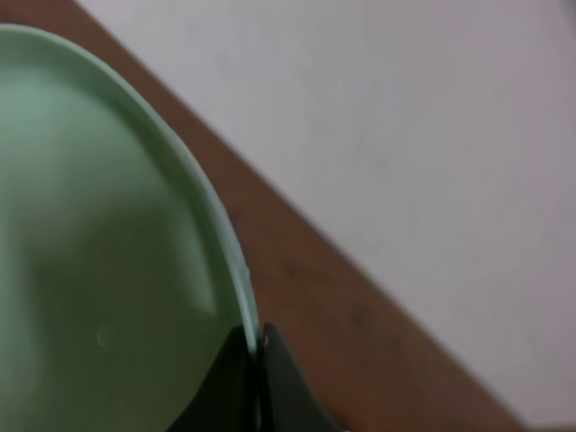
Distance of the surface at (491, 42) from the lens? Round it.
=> Maybe 0.40 metres.
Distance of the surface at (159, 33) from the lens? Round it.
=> Maybe 0.44 metres.
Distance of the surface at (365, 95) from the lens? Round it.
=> Maybe 0.45 metres.
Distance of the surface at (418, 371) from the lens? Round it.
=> Maybe 0.62 metres.
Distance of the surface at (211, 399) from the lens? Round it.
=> Maybe 0.06 metres.
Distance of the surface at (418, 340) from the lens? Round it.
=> Maybe 0.67 metres.
